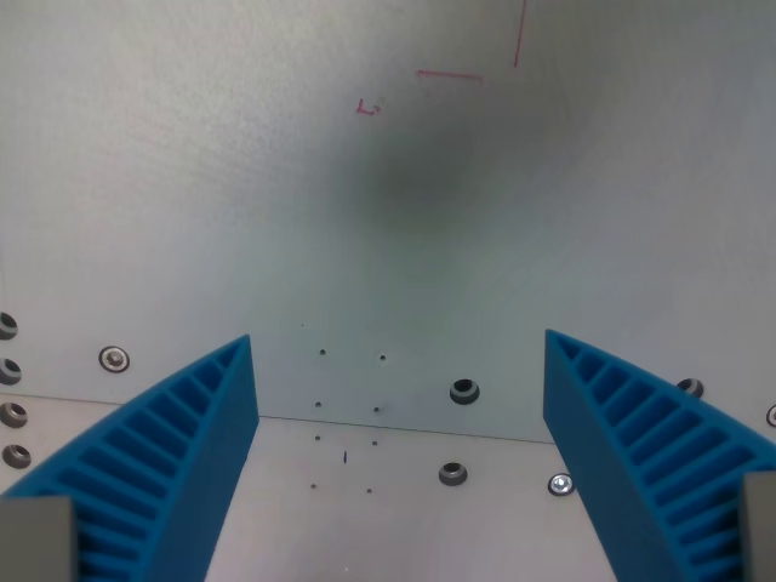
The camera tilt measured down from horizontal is 66°.
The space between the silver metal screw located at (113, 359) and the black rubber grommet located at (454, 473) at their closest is 20.7 centimeters.
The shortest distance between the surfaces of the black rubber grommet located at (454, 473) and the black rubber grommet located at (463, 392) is 4.6 centimeters.
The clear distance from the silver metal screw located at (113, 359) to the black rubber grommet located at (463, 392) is 19.5 centimeters.
